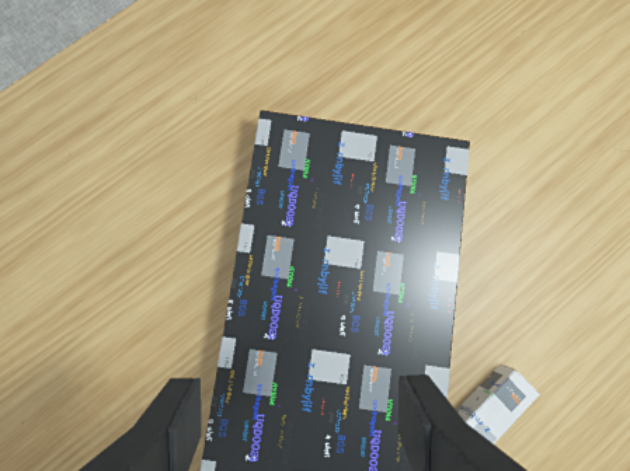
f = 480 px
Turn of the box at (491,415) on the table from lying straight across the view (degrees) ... 43
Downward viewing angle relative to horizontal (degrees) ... 84
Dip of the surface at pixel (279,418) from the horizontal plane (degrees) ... 0
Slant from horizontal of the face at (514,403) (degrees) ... 0
